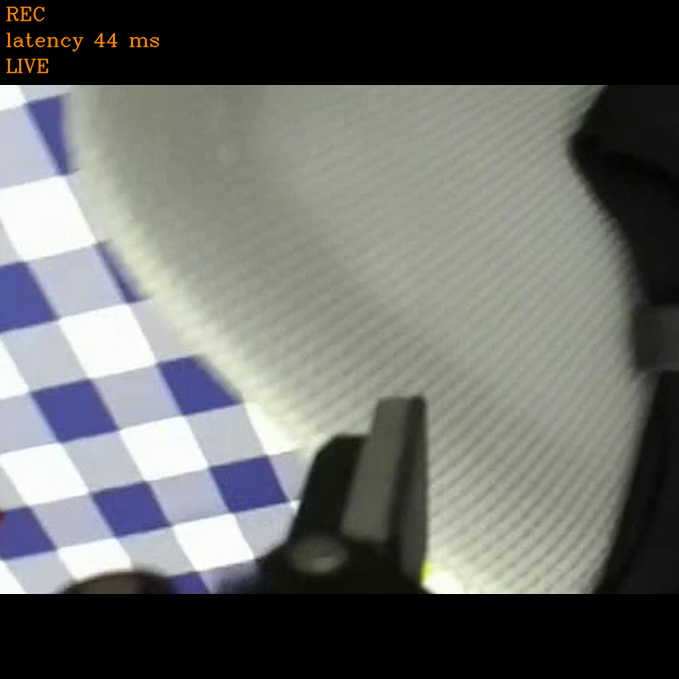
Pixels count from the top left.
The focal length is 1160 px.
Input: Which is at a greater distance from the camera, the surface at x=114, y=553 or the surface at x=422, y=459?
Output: the surface at x=114, y=553
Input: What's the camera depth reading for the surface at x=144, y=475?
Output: about 79.1 centimetres
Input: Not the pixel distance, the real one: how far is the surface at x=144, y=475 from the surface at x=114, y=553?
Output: about 8.2 centimetres
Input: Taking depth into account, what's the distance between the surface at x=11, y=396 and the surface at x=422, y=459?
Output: about 64.7 centimetres
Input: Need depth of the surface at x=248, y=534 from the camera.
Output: about 82.1 centimetres
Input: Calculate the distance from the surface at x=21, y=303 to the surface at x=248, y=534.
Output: about 22.5 centimetres
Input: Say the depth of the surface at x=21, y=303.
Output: about 71.5 centimetres
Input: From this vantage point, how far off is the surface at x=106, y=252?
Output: about 69.0 centimetres
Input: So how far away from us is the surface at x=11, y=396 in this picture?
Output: about 76.0 centimetres
